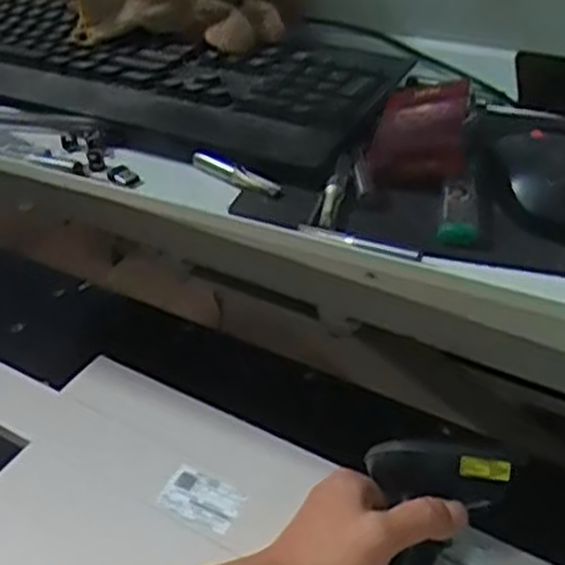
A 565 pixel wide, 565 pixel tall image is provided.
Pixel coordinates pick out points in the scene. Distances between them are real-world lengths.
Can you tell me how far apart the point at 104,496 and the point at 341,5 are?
41.1cm

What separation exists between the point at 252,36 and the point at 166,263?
2.139 feet

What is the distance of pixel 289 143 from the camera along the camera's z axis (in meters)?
0.499

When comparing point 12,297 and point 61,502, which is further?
point 12,297

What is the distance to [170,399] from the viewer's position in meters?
0.651

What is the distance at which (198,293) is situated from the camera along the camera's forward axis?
1234 mm

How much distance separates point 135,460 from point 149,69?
0.298 m

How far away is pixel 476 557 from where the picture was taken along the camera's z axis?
533 mm

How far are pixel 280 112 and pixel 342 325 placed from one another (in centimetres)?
54.9

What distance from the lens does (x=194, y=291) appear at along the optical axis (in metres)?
1.223

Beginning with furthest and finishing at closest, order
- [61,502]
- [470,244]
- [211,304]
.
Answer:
[211,304] > [61,502] > [470,244]

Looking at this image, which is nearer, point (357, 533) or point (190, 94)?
point (357, 533)

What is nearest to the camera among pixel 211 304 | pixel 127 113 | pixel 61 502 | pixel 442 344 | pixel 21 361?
pixel 127 113

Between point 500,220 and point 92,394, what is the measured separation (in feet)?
1.211

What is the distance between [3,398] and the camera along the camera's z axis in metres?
0.675

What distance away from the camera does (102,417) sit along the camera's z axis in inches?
25.50

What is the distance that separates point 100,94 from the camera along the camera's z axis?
552 millimetres

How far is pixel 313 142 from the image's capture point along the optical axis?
0.498 m

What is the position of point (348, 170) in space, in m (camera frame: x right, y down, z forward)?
(0.039, -0.068, 0.487)

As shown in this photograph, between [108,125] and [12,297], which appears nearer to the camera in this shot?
[108,125]

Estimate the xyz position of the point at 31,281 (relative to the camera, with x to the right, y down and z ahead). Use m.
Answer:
(-0.255, -0.001, 0.802)

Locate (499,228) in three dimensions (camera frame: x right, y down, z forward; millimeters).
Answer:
(121, -30, 457)

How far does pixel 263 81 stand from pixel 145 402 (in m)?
0.278
